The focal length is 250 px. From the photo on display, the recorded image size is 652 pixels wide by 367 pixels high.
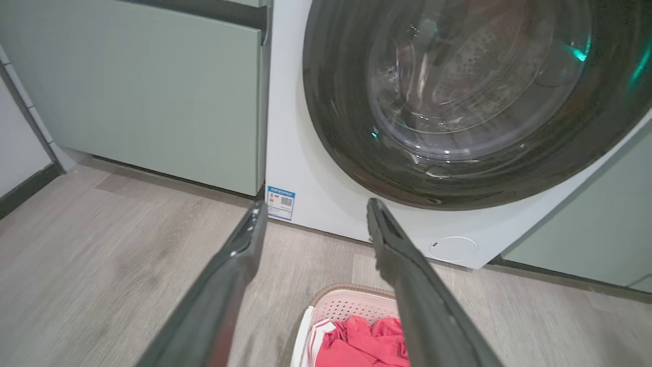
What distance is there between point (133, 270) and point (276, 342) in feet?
1.21

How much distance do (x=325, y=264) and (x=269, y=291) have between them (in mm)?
157

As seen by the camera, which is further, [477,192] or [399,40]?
[477,192]

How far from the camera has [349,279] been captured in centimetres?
63.3

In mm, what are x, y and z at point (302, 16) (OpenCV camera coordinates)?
(-33, -252, 347)

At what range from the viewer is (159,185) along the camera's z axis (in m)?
0.76

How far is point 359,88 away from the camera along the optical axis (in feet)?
1.31

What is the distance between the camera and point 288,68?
1.314 feet

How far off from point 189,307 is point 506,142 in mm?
508

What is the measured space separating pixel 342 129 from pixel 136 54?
411mm

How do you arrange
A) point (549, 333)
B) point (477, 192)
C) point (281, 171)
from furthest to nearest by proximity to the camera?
point (549, 333)
point (281, 171)
point (477, 192)

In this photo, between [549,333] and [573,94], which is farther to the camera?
[549,333]

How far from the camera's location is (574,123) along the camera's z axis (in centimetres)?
35.7

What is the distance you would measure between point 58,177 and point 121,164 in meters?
0.18

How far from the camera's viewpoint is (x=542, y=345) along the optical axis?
59.8 centimetres

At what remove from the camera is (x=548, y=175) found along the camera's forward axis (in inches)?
16.02

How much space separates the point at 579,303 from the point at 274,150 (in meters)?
1.00

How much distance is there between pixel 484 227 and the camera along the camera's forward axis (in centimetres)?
56.9

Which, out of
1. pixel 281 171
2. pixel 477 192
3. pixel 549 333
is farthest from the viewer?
pixel 549 333

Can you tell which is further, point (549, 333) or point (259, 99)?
point (549, 333)

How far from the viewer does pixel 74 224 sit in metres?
0.61

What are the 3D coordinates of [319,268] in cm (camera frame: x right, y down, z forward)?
(-1.6, 19.4, 64.4)

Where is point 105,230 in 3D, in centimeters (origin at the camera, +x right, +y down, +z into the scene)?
(-56.7, 9.3, 61.9)
